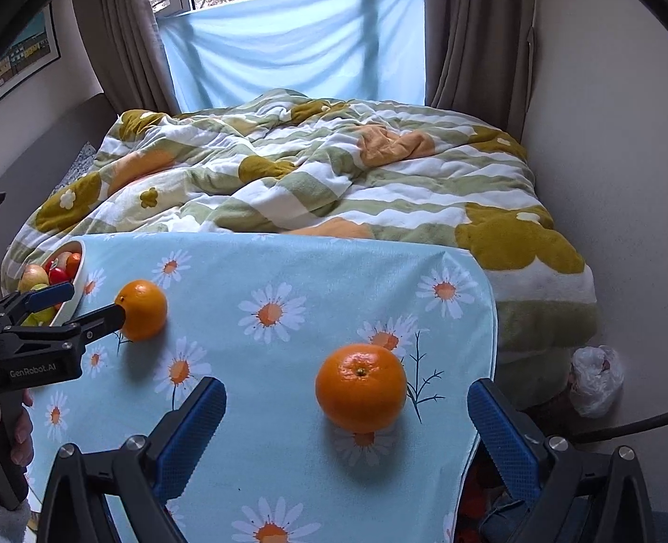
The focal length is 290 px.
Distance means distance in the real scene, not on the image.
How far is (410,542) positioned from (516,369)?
0.361 metres

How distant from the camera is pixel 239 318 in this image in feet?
0.786

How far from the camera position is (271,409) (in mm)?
187

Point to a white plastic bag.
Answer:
(596,378)

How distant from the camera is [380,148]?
699 mm

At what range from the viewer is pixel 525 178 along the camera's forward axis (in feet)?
1.945

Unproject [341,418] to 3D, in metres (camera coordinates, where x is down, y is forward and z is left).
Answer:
(0.085, 0.153, -0.004)

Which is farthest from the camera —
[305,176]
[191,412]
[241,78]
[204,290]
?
[241,78]

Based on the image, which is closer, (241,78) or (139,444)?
(139,444)

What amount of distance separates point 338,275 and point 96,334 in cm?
20.1

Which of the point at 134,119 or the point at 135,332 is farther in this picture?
the point at 134,119

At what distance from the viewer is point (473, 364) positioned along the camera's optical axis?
18.1cm

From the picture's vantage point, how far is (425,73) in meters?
1.062

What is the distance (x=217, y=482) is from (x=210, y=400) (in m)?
0.121

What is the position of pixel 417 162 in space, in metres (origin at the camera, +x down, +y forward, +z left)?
(-0.287, 0.693, -0.213)

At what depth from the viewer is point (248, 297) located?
25.3 centimetres

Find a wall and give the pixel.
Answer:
(625,167)

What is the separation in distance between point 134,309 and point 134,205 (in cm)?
66.2

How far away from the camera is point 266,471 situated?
15.8cm
